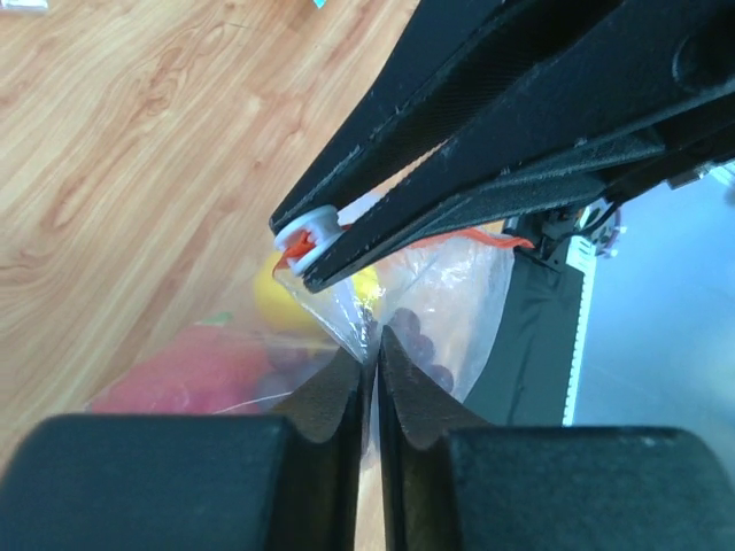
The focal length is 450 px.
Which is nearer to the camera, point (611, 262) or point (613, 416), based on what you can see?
point (613, 416)

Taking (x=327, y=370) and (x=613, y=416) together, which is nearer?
(x=327, y=370)

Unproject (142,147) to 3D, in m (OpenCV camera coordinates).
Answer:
(-0.195, -0.110, 0.373)

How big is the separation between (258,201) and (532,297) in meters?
0.304

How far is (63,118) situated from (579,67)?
41.7cm

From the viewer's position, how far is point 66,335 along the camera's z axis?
1.022 ft

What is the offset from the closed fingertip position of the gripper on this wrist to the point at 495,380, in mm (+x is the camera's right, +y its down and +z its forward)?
(119, 79, 290)

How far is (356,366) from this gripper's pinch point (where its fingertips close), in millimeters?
41

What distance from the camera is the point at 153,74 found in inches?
15.60

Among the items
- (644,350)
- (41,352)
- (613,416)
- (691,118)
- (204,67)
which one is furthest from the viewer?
(644,350)

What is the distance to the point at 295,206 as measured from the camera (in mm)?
90

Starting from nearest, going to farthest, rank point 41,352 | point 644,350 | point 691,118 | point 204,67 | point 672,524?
point 672,524, point 691,118, point 41,352, point 204,67, point 644,350

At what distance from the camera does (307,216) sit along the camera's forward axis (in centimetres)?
9.1

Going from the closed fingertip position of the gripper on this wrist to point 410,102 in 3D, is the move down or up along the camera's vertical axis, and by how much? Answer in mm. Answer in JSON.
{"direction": "up", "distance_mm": 49}

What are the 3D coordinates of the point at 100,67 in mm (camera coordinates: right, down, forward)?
(-235, -181, 379)

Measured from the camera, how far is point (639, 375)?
0.525m

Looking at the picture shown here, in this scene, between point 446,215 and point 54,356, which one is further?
point 54,356

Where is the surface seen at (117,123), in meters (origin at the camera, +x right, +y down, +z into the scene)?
(-0.215, -0.130, 0.370)

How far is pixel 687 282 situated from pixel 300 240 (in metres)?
0.690

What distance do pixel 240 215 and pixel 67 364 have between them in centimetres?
17.1

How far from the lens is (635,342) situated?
0.539 m

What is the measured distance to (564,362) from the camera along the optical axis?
0.481 m

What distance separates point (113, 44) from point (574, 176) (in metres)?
0.438

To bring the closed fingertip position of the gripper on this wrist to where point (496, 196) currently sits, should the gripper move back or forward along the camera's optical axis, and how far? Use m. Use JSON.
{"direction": "back", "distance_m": 0.048}

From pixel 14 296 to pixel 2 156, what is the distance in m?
0.109

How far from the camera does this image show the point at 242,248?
1.254ft

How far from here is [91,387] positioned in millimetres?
309
